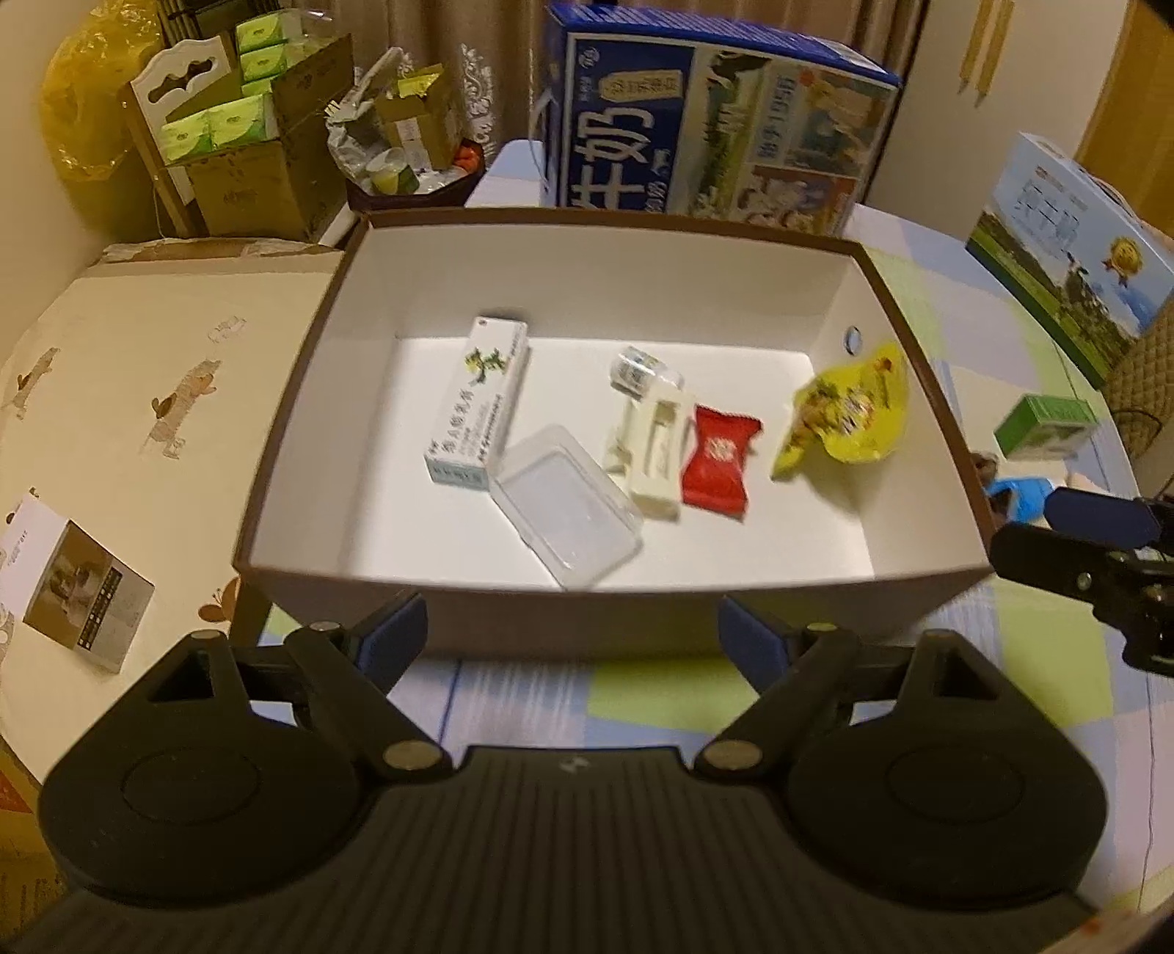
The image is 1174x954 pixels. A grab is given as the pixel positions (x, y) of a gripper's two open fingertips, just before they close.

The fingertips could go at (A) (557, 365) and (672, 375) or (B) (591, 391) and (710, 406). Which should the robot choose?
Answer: B

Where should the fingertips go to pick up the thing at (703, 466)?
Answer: [[608, 463], [745, 480]]

